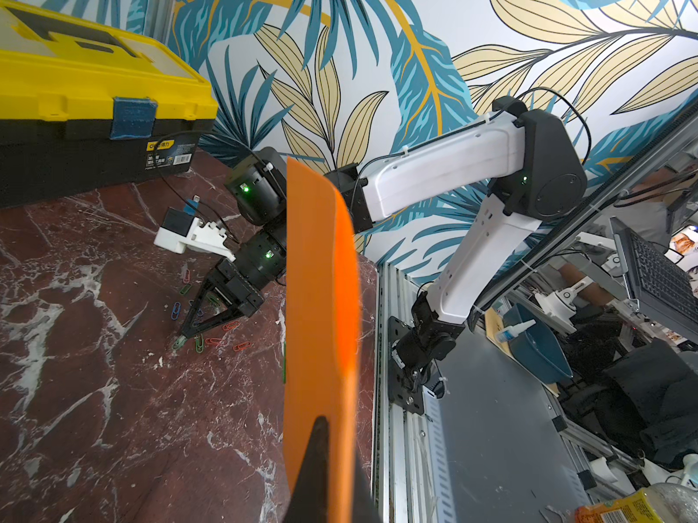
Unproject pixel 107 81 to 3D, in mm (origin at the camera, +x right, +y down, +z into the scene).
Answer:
(-314, -219, 357)

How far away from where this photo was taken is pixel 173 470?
282 millimetres

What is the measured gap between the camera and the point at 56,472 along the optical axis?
23.5cm

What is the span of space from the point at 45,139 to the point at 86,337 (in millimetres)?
230

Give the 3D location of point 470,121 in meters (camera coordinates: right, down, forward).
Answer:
(0.263, -0.289, 0.663)

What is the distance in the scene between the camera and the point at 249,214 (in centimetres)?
35.1

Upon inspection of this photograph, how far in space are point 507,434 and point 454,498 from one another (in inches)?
9.69

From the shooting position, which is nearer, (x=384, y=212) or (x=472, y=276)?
(x=384, y=212)

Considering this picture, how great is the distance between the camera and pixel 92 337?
0.314 m

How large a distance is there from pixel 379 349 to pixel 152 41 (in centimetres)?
68.5

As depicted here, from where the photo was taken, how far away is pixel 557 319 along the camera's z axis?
4.249 ft

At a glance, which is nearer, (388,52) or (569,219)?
(388,52)

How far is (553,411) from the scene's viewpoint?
0.816 meters

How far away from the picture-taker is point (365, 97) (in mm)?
657

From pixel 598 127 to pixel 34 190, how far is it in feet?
3.273

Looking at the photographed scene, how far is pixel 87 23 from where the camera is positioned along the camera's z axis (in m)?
0.418

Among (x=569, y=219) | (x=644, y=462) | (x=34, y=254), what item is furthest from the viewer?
(x=644, y=462)

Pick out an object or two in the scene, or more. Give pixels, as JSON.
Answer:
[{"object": "orange document", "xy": [320, 290]}]
